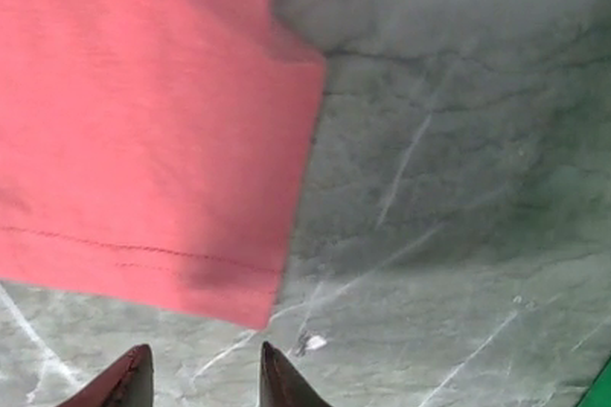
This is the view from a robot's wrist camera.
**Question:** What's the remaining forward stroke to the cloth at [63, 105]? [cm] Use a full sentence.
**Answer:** The cloth lies ahead of the gripper tips, along the gripper axis, by 3.2 cm.

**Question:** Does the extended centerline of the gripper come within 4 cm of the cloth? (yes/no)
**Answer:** no

